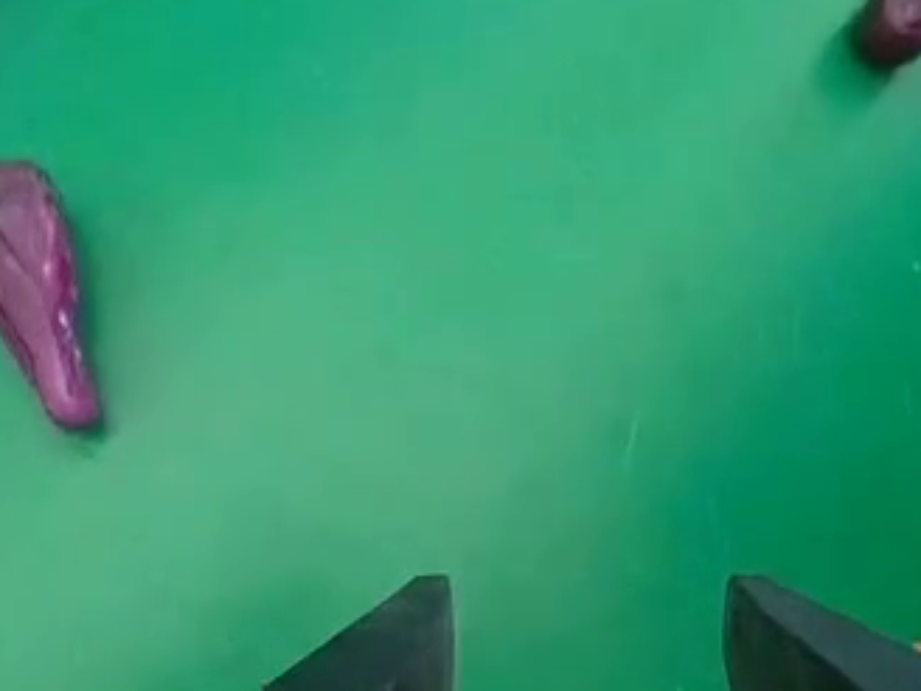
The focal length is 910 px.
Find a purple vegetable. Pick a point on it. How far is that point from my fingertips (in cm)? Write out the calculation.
Where the fingertips would meet: pixel (600, 631), depth ≈ 11.0 cm
Purple vegetable: pixel (35, 293), depth ≈ 19.3 cm
Ahead = object depth - fingertip depth = 19.3 - 11.0 = 8.3 cm
Right of the fingertips ≈ -11.3 cm
Down from the fingertips ≈ -5.7 cm
Distance = √(ahead² + right² + down²) = √(8.3² + (-11.3)² + (-5.7)²) = 15.1 cm
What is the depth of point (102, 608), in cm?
20.1
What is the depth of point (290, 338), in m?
0.223
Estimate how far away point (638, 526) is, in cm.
23.7
